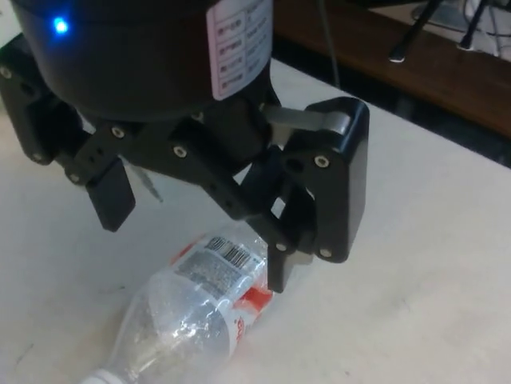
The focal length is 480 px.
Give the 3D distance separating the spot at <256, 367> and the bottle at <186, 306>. 0.077 metres
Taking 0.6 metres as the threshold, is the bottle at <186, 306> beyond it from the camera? no
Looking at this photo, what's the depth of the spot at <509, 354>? 0.346 metres
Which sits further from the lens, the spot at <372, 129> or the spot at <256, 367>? the spot at <372, 129>
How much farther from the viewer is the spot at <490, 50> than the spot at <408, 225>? 0.668 metres
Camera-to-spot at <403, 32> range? 1.155 metres
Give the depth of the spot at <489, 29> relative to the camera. 1.250 metres
